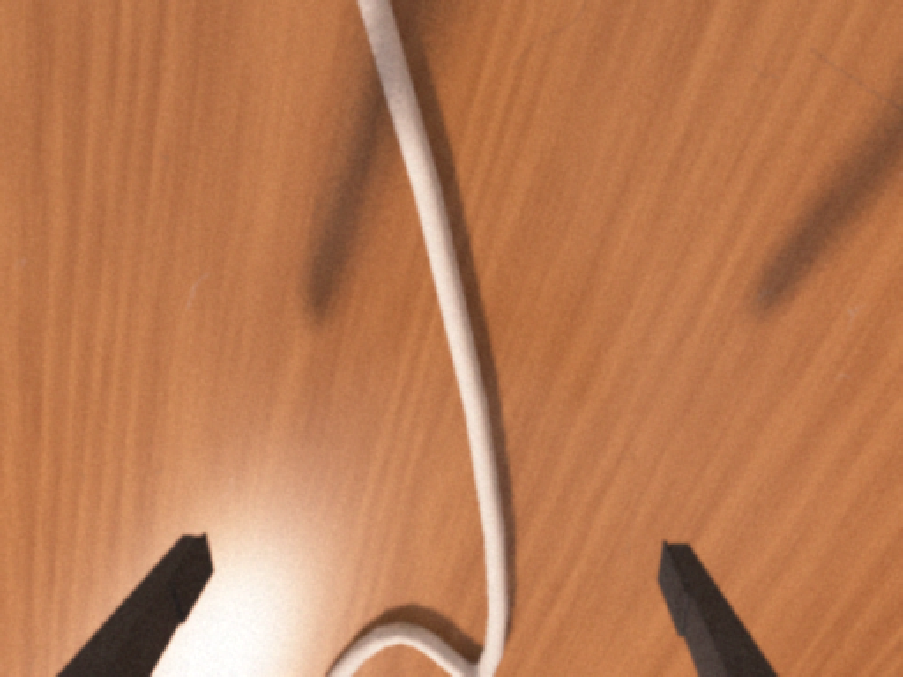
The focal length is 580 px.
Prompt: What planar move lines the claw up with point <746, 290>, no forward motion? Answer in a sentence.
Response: The move is 3.0 inches to the right and 2.1 inches up.

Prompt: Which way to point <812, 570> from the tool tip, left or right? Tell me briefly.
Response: right

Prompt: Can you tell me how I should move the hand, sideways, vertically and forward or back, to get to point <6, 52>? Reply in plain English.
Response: Approximately 3.7 inches to the left, 4.2 inches up and 1.3 inches forward.

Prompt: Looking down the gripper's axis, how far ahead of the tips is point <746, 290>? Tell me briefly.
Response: About 1.4 inches along the axis.

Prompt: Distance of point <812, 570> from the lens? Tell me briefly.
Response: Roughly 6.9 inches.

